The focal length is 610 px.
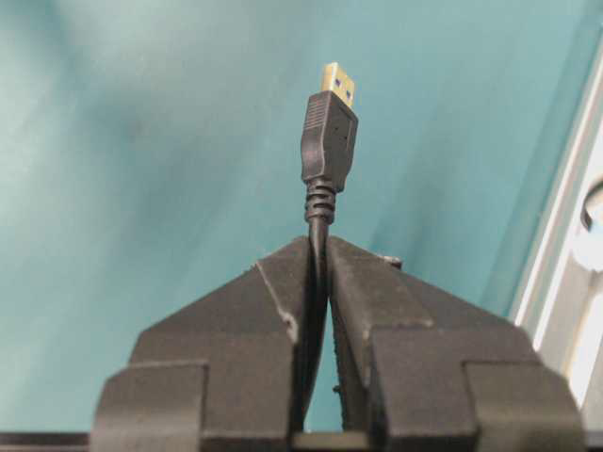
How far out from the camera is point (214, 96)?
23.2 cm

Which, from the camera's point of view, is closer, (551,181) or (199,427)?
(199,427)

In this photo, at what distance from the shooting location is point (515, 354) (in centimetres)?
8.3

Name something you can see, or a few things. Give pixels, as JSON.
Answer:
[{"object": "wire", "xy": [327, 132]}]

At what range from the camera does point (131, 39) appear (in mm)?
236

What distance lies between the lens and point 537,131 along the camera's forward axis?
0.245 m

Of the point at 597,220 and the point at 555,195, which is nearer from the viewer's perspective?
the point at 597,220

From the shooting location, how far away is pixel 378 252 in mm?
221

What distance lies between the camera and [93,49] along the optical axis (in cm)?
23.1

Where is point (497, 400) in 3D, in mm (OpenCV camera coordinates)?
(25, 21, 78)

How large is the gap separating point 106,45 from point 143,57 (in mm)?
15

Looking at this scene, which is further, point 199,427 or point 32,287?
point 32,287

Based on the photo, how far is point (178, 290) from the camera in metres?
0.206

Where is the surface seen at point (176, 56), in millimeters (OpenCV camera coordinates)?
(-47, -69, 236)

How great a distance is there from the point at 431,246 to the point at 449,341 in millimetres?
140

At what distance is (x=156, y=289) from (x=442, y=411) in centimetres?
14.3

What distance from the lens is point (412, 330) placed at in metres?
0.092

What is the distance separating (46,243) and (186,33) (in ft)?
0.321
